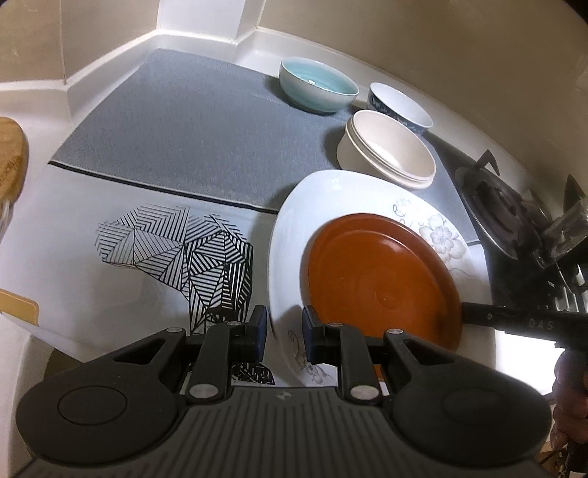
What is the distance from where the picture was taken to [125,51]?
0.855 feet

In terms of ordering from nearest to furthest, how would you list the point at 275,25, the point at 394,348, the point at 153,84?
the point at 394,348 < the point at 153,84 < the point at 275,25

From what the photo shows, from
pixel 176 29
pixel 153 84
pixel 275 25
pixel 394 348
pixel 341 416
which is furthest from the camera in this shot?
pixel 275 25

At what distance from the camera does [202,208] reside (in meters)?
0.218

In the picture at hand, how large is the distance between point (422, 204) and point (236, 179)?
0.626 ft

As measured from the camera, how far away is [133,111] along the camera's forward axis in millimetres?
251

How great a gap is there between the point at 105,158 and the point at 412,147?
0.365 meters

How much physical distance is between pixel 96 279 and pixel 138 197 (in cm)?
8.0

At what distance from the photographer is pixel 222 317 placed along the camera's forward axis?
0.569 ft

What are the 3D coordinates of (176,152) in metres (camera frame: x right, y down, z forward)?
(-0.111, -0.092, 0.243)

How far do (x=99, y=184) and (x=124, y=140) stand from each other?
0.062 meters

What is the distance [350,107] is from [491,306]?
36.7cm

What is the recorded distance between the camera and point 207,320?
0.169 meters

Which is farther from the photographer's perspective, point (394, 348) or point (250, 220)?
point (250, 220)

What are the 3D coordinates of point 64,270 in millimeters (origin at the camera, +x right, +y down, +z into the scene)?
(-161, 18, 147)

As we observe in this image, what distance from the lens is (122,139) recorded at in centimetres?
22.7

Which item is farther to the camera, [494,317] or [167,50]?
[167,50]

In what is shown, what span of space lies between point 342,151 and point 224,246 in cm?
17.9

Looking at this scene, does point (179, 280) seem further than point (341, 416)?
Yes

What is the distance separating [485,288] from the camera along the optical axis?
0.229 m

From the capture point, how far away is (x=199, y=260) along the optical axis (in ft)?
0.627

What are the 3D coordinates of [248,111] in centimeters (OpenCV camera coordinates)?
(-5.1, -17.0, 31.4)

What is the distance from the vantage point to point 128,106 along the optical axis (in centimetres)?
25.1
